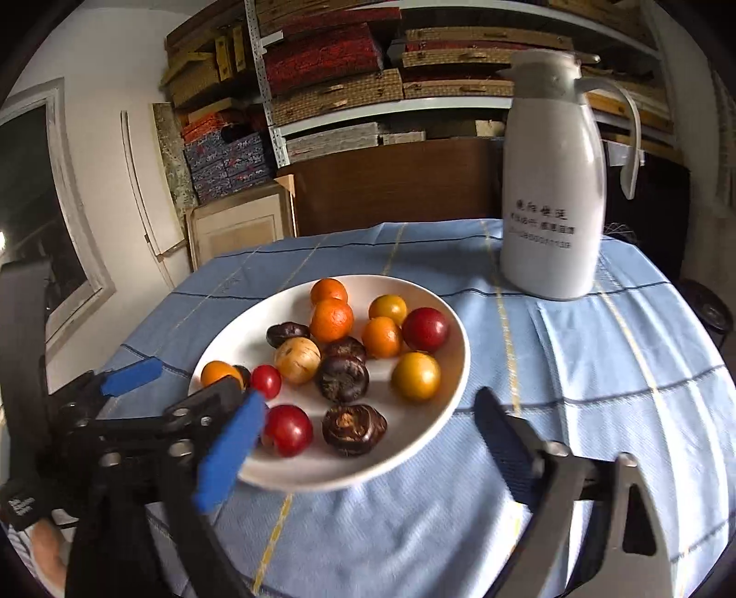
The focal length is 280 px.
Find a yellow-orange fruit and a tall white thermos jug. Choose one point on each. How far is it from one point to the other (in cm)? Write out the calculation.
Yellow-orange fruit: at (416, 376), depth ≈ 19.8 cm
Tall white thermos jug: at (552, 193), depth ≈ 23.4 cm
Difference in the image plane ≈ 23.3 cm
Depth difference = 23.4 − 19.8 = 3.6 cm
Total distance = √(difference in the image plane² + depth difference²) = √(23.3² + 3.6²) = 23.6 cm
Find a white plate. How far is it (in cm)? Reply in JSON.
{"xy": [244, 331], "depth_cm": 30.7}
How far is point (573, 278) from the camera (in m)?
0.27
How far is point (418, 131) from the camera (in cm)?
96.8
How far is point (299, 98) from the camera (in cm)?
86.9
